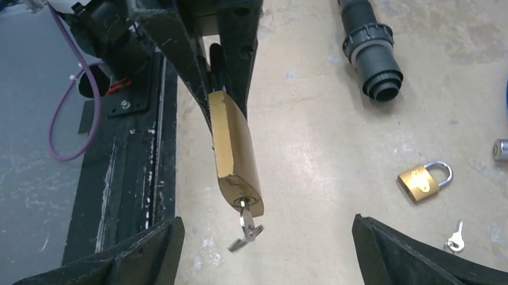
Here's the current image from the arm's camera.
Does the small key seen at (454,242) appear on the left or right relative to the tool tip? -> right
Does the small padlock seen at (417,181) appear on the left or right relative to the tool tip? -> right
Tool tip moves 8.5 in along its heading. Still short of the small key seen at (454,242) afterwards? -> no
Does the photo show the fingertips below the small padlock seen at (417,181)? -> yes
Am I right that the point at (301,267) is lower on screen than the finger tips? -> yes
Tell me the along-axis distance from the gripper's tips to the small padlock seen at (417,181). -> 162 mm
